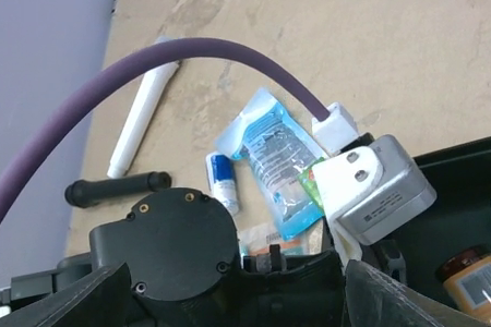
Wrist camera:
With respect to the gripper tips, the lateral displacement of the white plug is 2.0 in to the right.
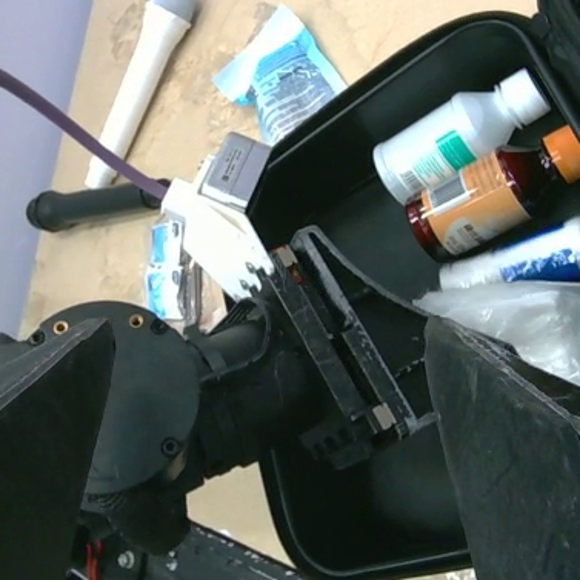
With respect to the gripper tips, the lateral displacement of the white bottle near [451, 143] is 4.1 in to the right.
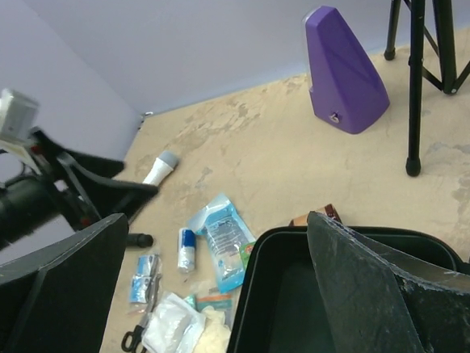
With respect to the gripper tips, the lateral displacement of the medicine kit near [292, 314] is 4.0 in to the right.
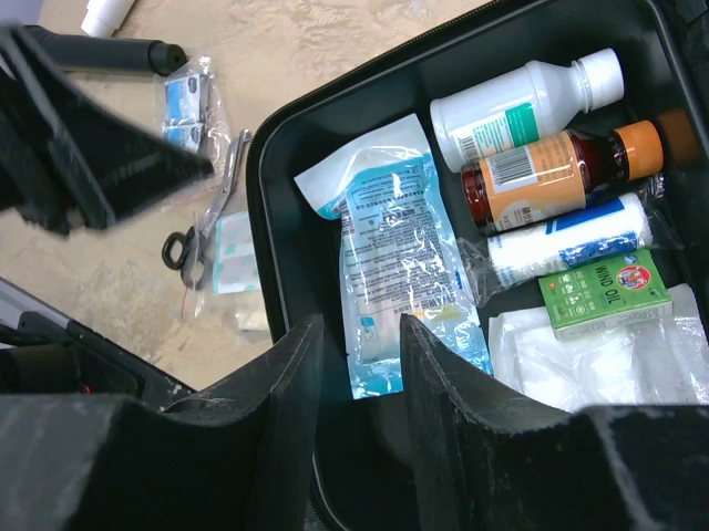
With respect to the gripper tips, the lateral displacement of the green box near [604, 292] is 5.0 in to the right.
